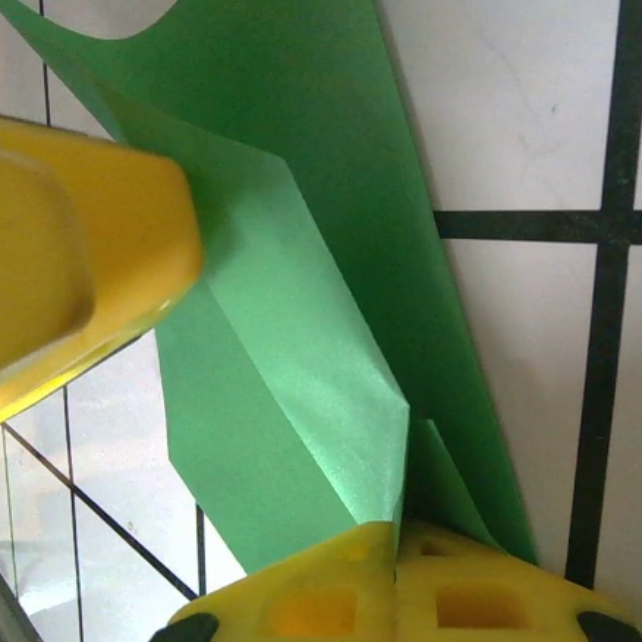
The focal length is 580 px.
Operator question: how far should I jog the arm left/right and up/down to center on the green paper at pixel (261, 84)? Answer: That's 0.024 m left and 0.067 m up.
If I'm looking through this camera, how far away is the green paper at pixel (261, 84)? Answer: It's about 0.105 m away.
